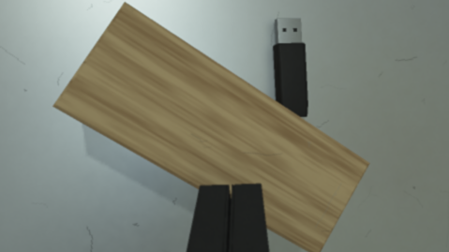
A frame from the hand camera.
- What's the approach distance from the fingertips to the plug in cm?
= 8.4
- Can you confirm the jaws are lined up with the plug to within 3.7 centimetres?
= Yes
